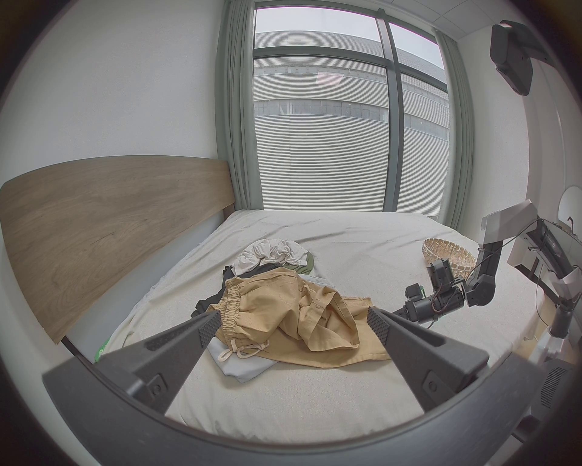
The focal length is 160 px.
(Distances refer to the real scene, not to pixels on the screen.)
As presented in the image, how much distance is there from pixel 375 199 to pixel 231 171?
4.814 feet

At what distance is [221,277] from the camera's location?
0.541 meters

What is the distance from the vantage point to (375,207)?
1.569 m

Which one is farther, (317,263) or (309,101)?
(309,101)

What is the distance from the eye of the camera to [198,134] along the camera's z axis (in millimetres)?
896

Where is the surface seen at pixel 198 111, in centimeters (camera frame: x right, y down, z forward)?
(-65.5, -86.7, 84.3)

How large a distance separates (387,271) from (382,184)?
1281mm

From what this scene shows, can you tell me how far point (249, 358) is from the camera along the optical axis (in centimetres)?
26.2

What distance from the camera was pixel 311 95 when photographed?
3.862 feet

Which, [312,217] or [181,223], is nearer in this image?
[181,223]

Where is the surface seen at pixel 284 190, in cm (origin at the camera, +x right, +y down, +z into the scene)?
(-5.3, -41.7, 149.9)

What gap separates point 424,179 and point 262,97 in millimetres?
1874

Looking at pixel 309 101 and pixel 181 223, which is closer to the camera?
pixel 181 223

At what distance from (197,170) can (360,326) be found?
1098mm

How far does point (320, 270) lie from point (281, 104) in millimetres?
1498

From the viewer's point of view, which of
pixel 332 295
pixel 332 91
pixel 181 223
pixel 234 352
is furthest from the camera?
pixel 332 91

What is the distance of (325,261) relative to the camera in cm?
65.7

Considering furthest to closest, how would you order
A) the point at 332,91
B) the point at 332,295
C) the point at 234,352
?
the point at 332,91 → the point at 332,295 → the point at 234,352

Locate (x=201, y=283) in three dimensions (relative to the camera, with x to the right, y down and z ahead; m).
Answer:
(-0.320, 0.180, 0.507)

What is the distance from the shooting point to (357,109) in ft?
3.990

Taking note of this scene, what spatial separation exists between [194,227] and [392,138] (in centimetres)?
188.9

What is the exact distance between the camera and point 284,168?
143.4 centimetres

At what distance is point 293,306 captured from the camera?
314 millimetres
